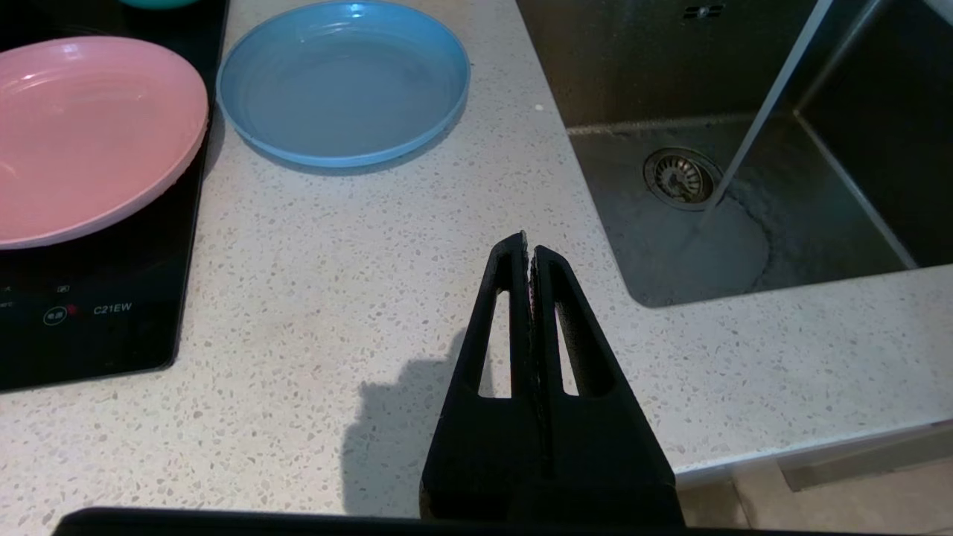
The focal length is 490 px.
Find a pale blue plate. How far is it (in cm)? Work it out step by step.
Position in the image: (342, 83)
Opposite edges: (217, 84), (467, 84)
Size in pixels = 467 - 217 = 250 px
True size ≈ 18.9 cm
Distance from the camera = focal length · true size / size in pixels = 490 · 18.9 / 250 = 37.0 cm
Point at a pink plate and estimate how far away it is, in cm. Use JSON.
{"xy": [104, 97], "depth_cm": 36.2}
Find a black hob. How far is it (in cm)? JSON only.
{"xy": [94, 287], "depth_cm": 29.1}
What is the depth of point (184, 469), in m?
0.25
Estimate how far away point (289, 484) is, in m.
0.24
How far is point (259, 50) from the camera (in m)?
0.41
